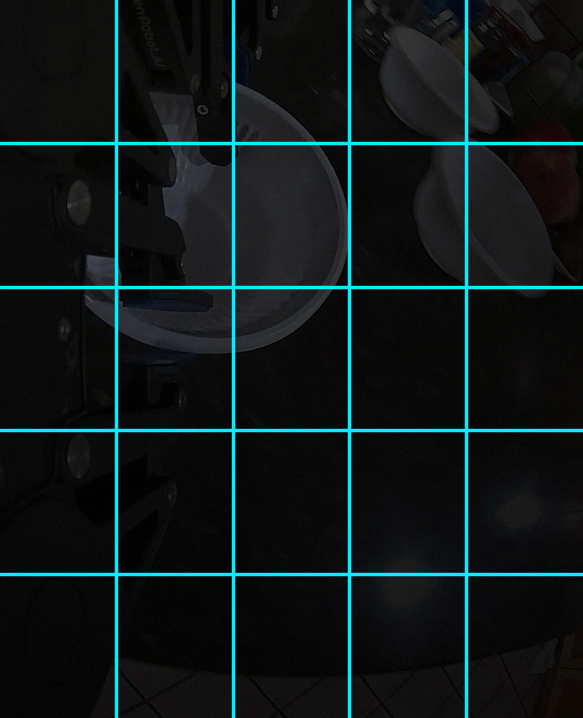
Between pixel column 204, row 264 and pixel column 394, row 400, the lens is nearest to pixel column 204, row 264.
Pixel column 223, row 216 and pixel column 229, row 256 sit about 2.2 centimeters from each other.
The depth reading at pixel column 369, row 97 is 30.6 centimeters.
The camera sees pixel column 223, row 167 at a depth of 18.8 centimeters.
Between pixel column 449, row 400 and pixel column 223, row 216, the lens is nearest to pixel column 223, row 216.
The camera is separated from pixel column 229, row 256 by 18.8 centimeters.
